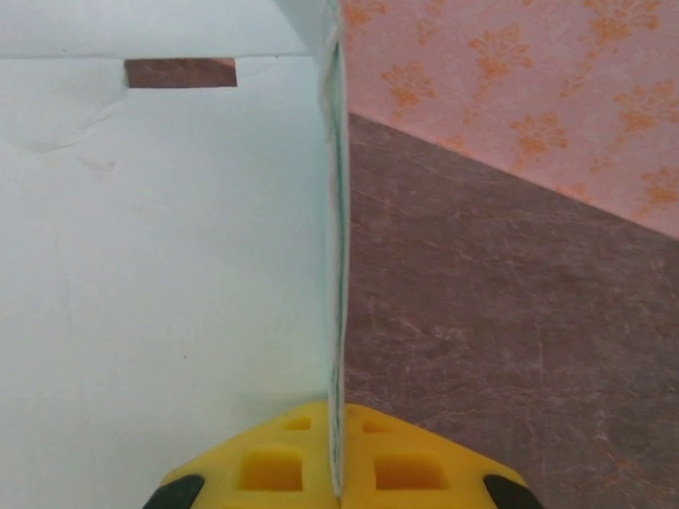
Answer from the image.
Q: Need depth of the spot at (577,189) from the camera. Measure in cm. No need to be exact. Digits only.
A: 48
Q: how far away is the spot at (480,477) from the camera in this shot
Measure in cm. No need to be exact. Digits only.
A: 6
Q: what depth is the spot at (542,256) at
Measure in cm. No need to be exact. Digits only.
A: 41
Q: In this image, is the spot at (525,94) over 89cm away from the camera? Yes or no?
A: no
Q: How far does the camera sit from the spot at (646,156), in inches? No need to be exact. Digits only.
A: 17
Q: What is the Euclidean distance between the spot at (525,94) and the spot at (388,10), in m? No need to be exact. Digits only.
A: 0.15
